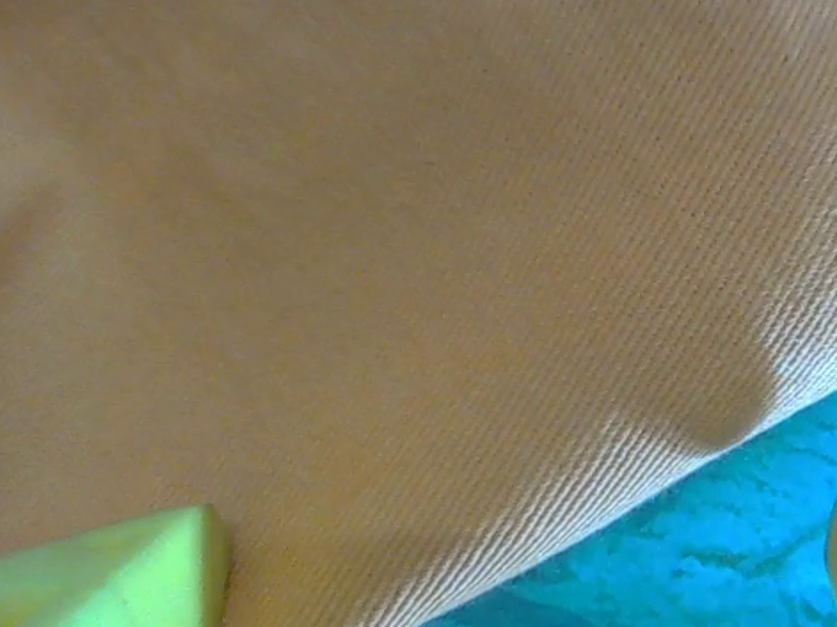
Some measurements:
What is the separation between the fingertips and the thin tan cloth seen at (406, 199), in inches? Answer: 2.0 in
